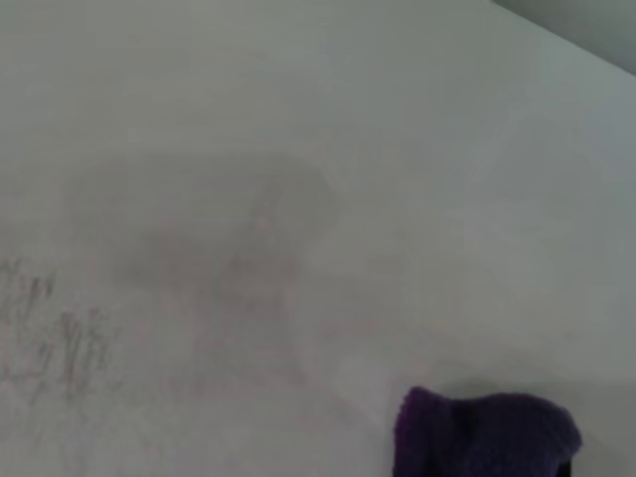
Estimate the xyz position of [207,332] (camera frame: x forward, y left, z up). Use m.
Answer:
(0.216, 0.042, -0.033)

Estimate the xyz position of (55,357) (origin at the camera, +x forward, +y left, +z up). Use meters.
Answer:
(0.202, 0.090, -0.039)

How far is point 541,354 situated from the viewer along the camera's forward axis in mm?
232

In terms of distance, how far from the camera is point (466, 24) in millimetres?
314

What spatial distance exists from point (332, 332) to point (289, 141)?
0.290 feet

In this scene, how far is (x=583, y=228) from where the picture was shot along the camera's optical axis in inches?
10.42

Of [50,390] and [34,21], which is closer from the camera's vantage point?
[50,390]

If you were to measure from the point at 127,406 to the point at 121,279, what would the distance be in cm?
4.7

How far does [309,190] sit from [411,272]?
5.5 cm

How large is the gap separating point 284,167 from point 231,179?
0.077 feet

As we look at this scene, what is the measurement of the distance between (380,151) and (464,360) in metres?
0.098

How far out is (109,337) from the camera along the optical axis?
0.689ft

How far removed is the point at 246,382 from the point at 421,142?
13.4 centimetres

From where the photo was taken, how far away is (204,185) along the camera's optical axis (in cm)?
24.6

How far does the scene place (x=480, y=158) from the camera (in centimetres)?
27.4

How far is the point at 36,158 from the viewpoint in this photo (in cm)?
24.3

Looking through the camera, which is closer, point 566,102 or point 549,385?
point 549,385

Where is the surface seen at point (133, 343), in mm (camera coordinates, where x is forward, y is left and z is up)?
(209, 66, -36)

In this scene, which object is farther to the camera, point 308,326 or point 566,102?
point 566,102

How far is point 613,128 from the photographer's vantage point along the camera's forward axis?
0.294m

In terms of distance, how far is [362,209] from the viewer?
0.251m
